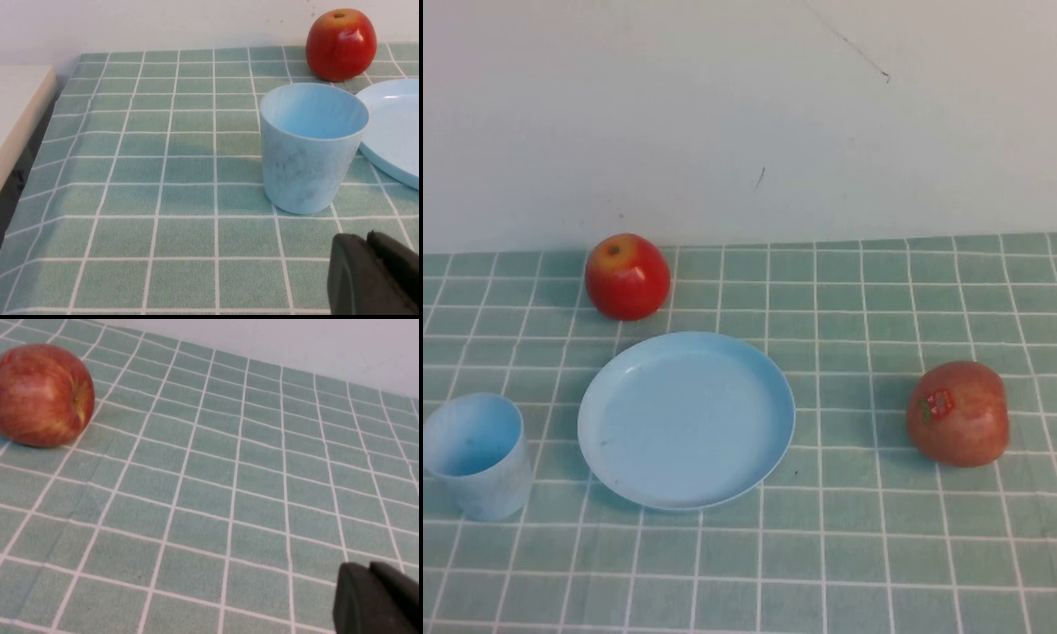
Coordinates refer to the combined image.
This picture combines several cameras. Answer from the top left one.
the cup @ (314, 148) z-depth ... 27.6 cm.
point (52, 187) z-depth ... 37.3 cm.
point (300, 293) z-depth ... 27.8 cm.
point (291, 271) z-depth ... 29.2 cm.
